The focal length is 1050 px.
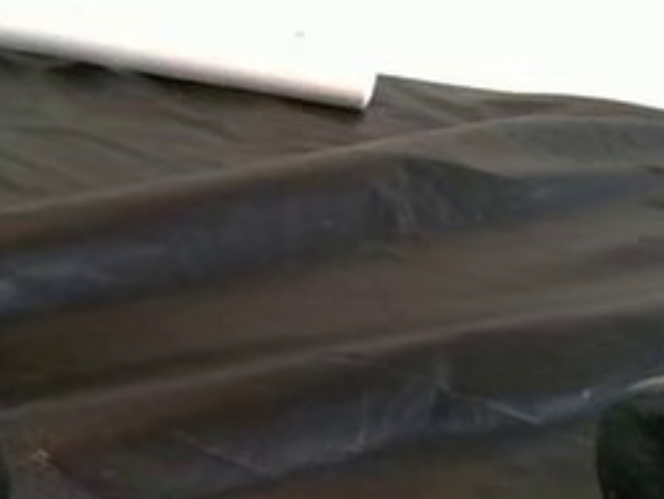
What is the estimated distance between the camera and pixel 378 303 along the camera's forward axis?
30.6cm

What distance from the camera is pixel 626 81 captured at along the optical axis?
2.076 feet

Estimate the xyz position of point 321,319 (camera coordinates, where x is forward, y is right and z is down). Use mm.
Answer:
(291, -3, 20)

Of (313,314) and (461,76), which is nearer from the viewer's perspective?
(313,314)

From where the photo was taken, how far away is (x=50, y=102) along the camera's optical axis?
0.423 m

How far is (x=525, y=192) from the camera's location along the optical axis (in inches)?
16.14

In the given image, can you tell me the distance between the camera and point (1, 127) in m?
0.388

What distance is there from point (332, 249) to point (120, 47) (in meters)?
0.199

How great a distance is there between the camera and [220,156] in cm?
40.5

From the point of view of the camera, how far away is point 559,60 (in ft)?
2.053

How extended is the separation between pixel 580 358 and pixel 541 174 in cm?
14.9

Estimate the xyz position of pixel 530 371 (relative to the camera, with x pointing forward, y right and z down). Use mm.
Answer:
(283, 53, 33)

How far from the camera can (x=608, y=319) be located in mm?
322

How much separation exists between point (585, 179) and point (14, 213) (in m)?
0.244

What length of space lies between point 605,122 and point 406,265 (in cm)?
23.1

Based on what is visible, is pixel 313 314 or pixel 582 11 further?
pixel 582 11

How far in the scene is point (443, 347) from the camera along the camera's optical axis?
0.283 meters

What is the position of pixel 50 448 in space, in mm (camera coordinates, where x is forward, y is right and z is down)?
(218, -61, 43)

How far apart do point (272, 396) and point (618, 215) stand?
213mm

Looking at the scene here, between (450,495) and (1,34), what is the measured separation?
328 mm
